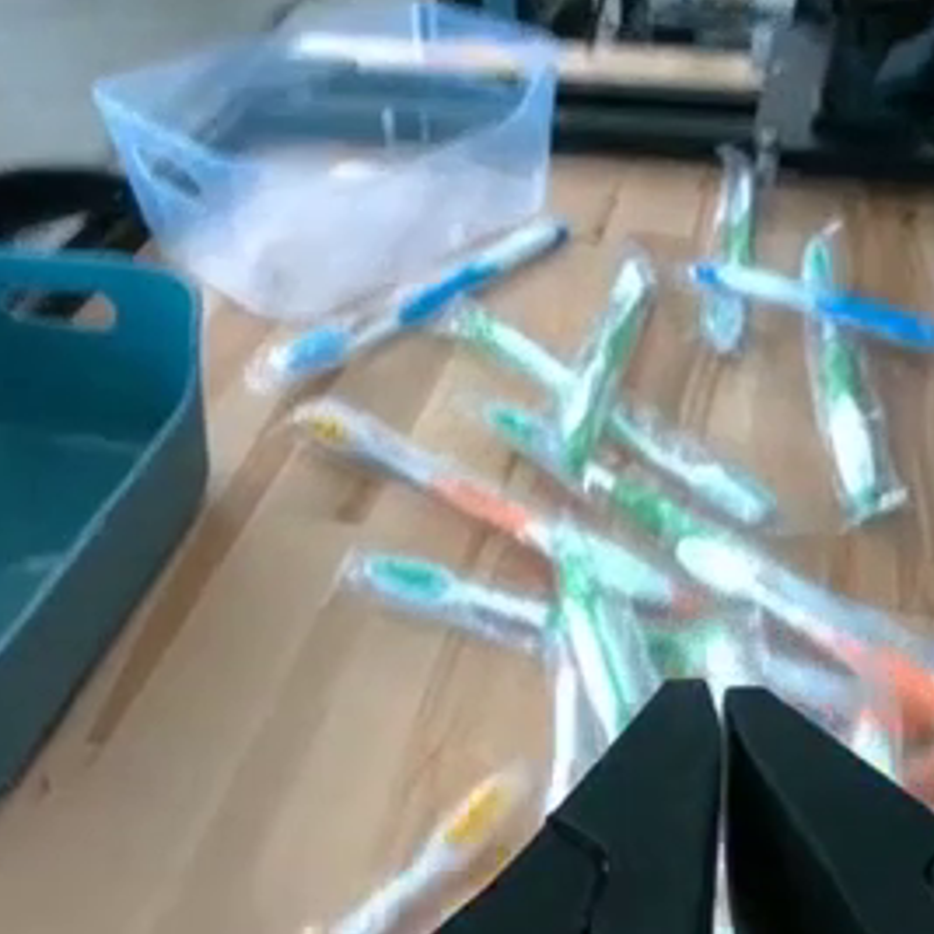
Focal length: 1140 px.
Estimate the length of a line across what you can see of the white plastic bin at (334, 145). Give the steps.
True size ≈ 20.5 cm
Edges: (148, 218), (552, 90)
Size in pixels = √((552 − 148)² + (218 − 90)²) = 424 px
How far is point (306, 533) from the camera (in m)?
0.42
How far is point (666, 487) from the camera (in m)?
0.43
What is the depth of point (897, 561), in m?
0.40
